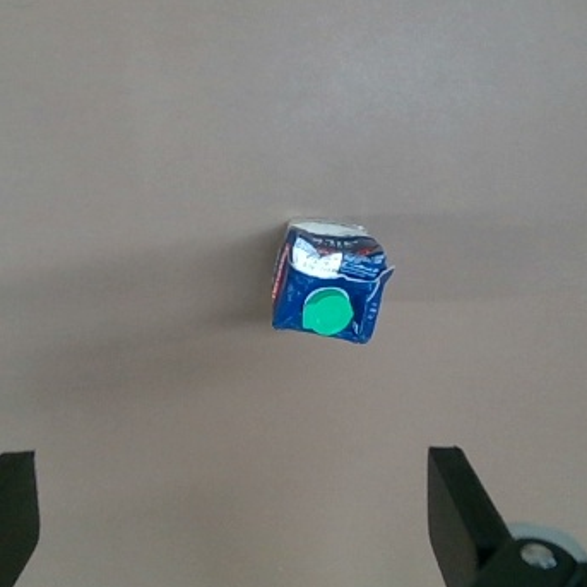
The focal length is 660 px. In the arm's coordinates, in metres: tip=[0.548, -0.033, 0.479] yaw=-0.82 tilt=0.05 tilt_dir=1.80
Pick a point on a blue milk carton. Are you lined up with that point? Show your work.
Blue milk carton: at (331, 266)
Where the gripper would land: (283, 236)
Gap right in the picture: about 0.037 m
Gap up in the picture: about 0.003 m
Picture right, in the arm's axes = (cos(yaw), sin(yaw)) = (cos(-0.82), sin(-0.82)) = (0.682, -0.731)
Picture up, in the arm's axes = (-sin(yaw), cos(yaw)) = (0.731, 0.682)
Move = gap right * picture right + gap up * picture up = 0.037 * (0.682, -0.731) + 0.003 * (0.731, 0.682) = (0.027, -0.025) m
Target = tip + move = (0.548, -0.033) + (0.027, -0.025) = (0.575, -0.058) m
Length of the move = sqrt(0.027^2 + (-0.025)^2) = 0.037 m
Lined up (within 0.02 m)? 0.037 >= 0.02, so no
